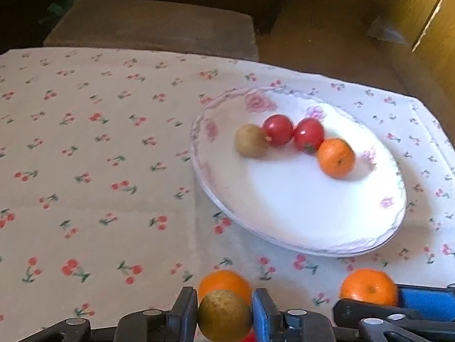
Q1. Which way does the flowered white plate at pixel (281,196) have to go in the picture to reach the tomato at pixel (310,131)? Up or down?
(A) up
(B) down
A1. A

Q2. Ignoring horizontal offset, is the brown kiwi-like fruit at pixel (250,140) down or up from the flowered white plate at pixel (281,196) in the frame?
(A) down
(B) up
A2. B

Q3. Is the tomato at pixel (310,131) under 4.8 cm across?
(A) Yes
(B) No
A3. A

